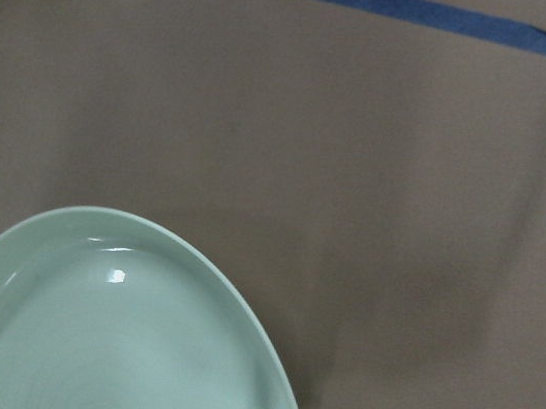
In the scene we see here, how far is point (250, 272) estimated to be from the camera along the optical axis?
0.640 ft

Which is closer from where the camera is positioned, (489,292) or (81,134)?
(489,292)

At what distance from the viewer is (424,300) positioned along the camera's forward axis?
17.8 centimetres

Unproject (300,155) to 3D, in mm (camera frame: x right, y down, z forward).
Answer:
(11, -20, 195)

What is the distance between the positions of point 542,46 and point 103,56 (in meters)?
0.184

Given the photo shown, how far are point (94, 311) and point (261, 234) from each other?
0.268 ft

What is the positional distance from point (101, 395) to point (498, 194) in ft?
0.592

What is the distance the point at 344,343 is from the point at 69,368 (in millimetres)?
123

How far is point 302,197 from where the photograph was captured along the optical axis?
193mm

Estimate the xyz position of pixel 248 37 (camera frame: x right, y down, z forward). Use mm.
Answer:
(-10, -72, 206)

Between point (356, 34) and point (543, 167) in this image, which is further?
point (356, 34)

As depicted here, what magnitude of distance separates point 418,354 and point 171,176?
0.401ft

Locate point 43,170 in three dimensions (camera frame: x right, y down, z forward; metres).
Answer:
(-0.110, -0.016, 0.227)

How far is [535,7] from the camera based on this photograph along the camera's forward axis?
180 mm

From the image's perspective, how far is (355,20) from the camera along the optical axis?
0.195 meters

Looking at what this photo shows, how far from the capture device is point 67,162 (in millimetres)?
224

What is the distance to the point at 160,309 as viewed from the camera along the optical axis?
0.200 meters

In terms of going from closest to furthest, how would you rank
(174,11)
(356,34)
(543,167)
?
1. (543,167)
2. (356,34)
3. (174,11)

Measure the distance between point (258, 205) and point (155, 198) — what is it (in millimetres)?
47

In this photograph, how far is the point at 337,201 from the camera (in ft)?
0.621

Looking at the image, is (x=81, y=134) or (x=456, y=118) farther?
(x=81, y=134)

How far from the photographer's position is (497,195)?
176 mm

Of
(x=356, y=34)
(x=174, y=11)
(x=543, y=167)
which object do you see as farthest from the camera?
(x=174, y=11)
